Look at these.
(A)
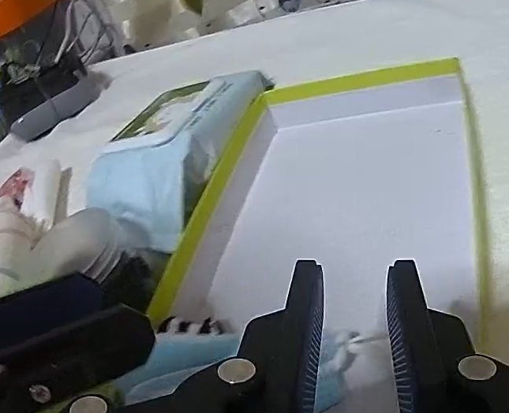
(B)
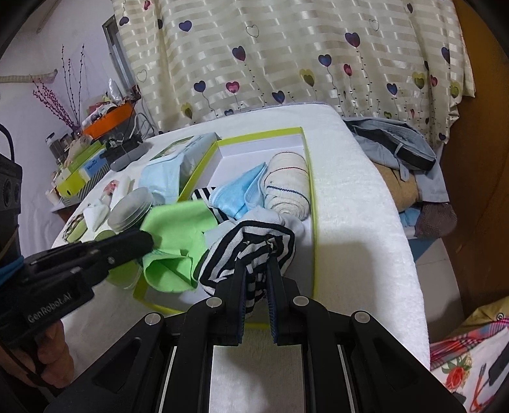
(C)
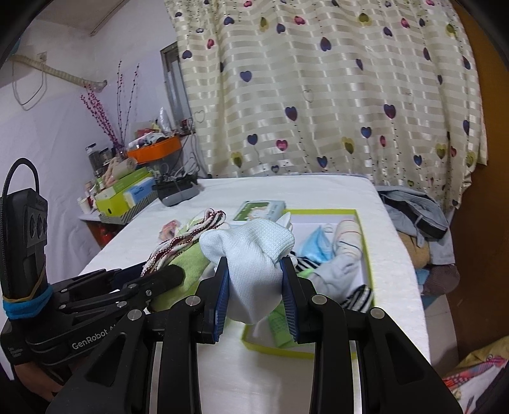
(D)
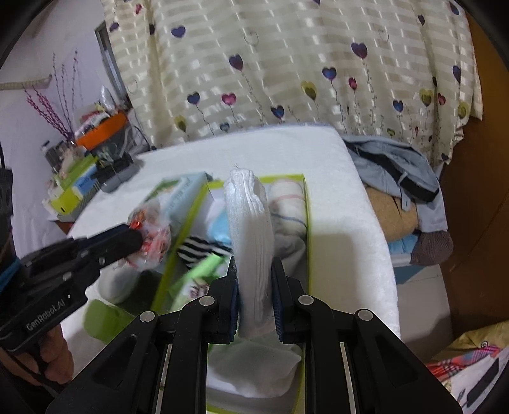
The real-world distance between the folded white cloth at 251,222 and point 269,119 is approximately 63.3 cm.
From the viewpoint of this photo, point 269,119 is 63.8 cm away.
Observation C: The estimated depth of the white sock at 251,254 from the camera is 10.4 cm.
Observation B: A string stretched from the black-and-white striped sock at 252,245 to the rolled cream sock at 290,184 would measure 7.6 cm.
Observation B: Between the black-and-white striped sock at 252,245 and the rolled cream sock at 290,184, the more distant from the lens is the rolled cream sock.
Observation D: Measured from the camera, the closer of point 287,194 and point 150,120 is point 287,194.
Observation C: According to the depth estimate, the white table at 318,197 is 48.8 cm from the camera.
